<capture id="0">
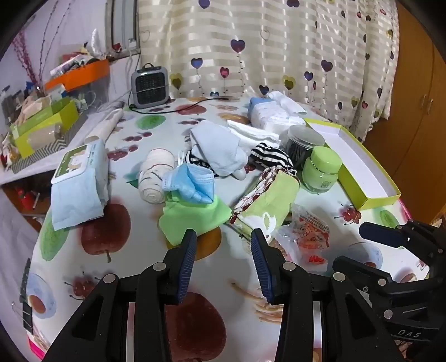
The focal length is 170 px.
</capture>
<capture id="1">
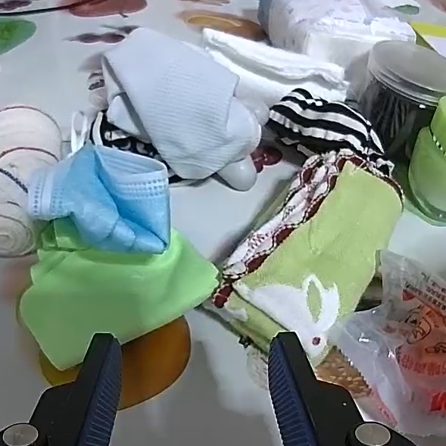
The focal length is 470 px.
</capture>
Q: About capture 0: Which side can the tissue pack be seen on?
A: Left
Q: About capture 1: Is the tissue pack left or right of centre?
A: Right
